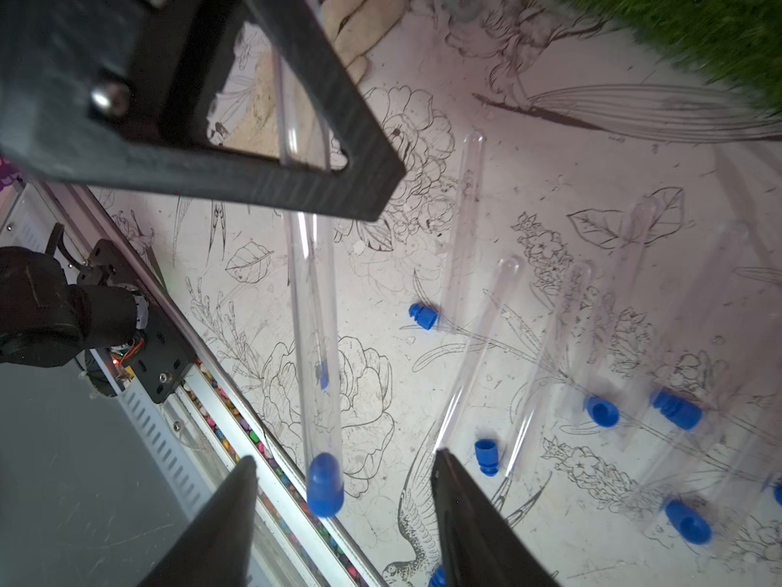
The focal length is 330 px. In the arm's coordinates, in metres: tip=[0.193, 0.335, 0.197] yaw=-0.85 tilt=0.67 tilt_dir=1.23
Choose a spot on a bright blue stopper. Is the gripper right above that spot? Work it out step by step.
Bright blue stopper: at (684, 518)
Spot straight below the gripper: (431, 380)
Offset right in the picture: about 0.147 m
Offset up in the picture: about -0.064 m
Picture right, in the arm's axes = (cos(yaw), sin(yaw)) = (cos(-0.85), sin(-0.85)) = (0.660, -0.751)
Picture up, in the arm's axes = (-sin(yaw), cos(yaw)) = (0.751, 0.660)
Move = offset right * picture right + offset up * picture up = 0.147 * (0.660, -0.751) + (-0.064) * (0.751, 0.660) = (0.049, -0.153) m
Goal = tip + move = (0.193, 0.335) + (0.049, -0.153) = (0.242, 0.182) m
Distance to move = sqrt(0.049^2 + (-0.153)^2) = 0.161 m
Lined up (within 0.02 m)? 0.161 >= 0.02, so no
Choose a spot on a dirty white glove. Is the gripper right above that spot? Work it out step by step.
Dirty white glove: at (359, 21)
Spot straight below the gripper: (431, 380)
Offset right in the picture: about -0.054 m
Offset up in the picture: about 0.295 m
Picture right, in the arm's axes = (cos(yaw), sin(yaw)) = (cos(-0.85), sin(-0.85)) = (0.660, -0.751)
Picture up, in the arm's axes = (-sin(yaw), cos(yaw)) = (0.751, 0.660)
Move = offset right * picture right + offset up * picture up = -0.054 * (0.660, -0.751) + 0.295 * (0.751, 0.660) = (0.186, 0.235) m
Goal = tip + move = (0.193, 0.335) + (0.186, 0.235) = (0.379, 0.570) m
Distance to move = sqrt(0.186^2 + 0.235^2) = 0.300 m
Lined up (within 0.02 m)? 0.300 >= 0.02, so no
